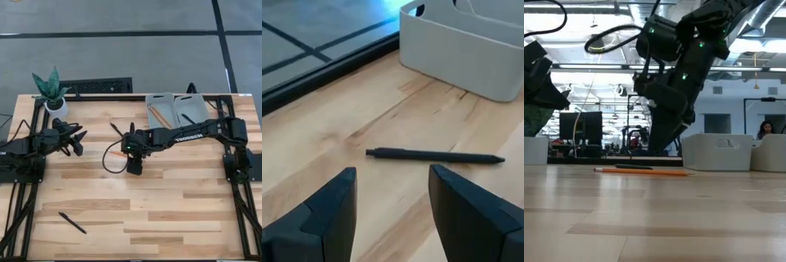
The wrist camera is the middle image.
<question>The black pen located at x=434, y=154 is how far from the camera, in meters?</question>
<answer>0.299</answer>
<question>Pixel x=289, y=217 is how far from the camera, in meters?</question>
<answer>0.065</answer>
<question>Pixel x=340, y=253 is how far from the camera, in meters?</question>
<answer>0.075</answer>
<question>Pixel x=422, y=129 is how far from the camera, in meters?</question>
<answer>0.336</answer>
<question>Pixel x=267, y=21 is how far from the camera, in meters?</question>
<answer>2.383</answer>
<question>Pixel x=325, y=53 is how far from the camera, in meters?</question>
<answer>2.053</answer>
